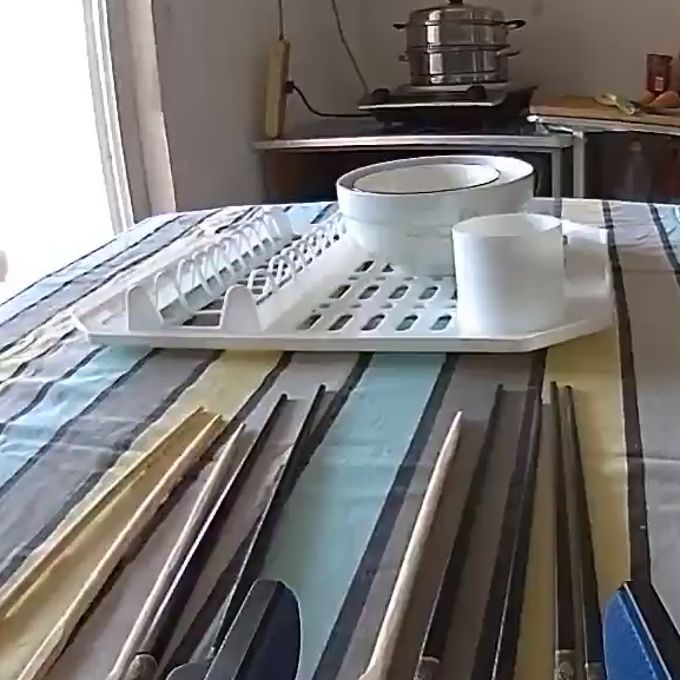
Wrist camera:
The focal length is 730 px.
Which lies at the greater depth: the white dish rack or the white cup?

white dish rack

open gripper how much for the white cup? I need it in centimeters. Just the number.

6.3

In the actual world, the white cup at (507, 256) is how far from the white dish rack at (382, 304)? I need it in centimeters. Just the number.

12.1

